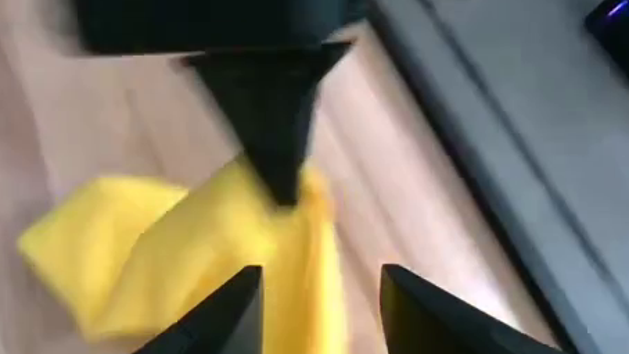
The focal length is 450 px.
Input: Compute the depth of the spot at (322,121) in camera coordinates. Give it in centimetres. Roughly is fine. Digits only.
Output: 40
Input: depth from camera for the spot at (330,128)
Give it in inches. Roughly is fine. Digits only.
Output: 16
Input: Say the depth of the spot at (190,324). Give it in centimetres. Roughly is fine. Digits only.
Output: 7
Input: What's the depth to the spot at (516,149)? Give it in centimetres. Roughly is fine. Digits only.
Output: 191
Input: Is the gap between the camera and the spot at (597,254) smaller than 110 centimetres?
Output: No
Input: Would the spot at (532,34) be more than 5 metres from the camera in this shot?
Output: No
